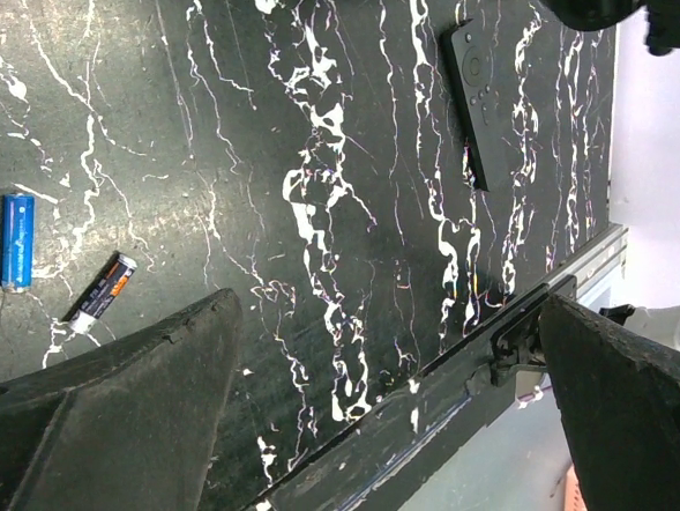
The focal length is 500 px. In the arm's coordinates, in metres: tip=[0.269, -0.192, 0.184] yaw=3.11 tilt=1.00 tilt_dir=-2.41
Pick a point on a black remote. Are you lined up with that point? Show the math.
Black remote: at (465, 39)
Going straight down, the gripper lands at: (149, 217)
Offset right in the image ≈ 0.254 m
Offset up in the image ≈ 0.107 m
Image right, in the arm's axes = (cos(yaw), sin(yaw)) = (cos(3.11), sin(3.11)) = (-1.000, 0.032)
Image up, in the arm's axes = (-sin(yaw), cos(yaw)) = (-0.032, -1.000)
Move = offset right · image right + offset up · image up = 0.254 · (-1.000, 0.032) + 0.107 · (-0.032, -1.000) = (-0.257, -0.099) m
Goal = tip + move = (0.269, -0.192) + (-0.257, -0.099) = (0.012, -0.291) m
Length of the move = √((-0.257)² + (-0.099)²) = 0.275 m
Lined up (within 0.02 m)? 0.275 ≥ 0.02, so no
